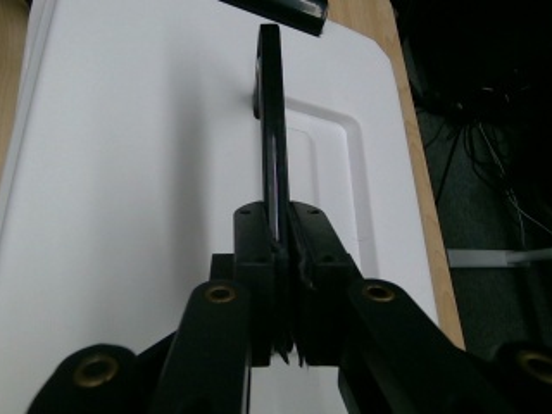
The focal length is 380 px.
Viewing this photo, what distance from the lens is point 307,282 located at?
0.078m

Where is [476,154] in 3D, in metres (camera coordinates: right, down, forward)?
(0.857, -0.226, 1.679)

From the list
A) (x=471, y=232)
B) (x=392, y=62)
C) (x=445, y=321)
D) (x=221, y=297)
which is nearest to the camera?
(x=221, y=297)

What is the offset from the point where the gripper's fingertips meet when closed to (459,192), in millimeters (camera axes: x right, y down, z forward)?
(732, -65, 1451)

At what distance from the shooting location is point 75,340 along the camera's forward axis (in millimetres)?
154

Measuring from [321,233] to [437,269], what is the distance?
406 mm

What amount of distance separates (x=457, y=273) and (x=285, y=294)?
60.22 inches

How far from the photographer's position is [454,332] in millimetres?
440

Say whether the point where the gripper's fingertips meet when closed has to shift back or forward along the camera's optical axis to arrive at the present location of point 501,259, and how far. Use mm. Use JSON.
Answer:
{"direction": "forward", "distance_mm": 1433}

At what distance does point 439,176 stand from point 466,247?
0.291 metres

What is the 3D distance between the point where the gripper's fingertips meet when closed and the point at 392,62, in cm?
47.5

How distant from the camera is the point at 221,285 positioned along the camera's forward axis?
7.2 centimetres

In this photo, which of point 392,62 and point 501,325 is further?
point 501,325

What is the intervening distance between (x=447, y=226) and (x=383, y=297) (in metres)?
1.538

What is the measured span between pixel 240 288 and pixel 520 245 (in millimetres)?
1914

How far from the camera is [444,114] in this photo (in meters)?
1.618

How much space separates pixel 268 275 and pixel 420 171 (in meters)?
0.444

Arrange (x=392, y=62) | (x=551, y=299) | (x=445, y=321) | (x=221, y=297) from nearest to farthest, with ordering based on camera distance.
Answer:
(x=221, y=297) < (x=445, y=321) < (x=392, y=62) < (x=551, y=299)

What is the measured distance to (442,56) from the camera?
1.499m

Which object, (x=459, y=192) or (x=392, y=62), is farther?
(x=459, y=192)

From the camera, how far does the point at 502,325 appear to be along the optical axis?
4.922 feet

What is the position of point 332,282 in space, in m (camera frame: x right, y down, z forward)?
(0.011, 0.015, 0.077)

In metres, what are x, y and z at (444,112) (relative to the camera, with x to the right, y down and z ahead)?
(0.693, -0.390, 1.613)

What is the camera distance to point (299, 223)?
9.6 cm

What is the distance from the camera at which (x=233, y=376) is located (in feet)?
0.169

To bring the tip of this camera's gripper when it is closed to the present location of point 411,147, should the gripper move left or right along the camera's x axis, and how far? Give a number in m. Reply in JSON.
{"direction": "right", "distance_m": 0.168}

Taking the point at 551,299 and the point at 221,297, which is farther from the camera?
the point at 551,299
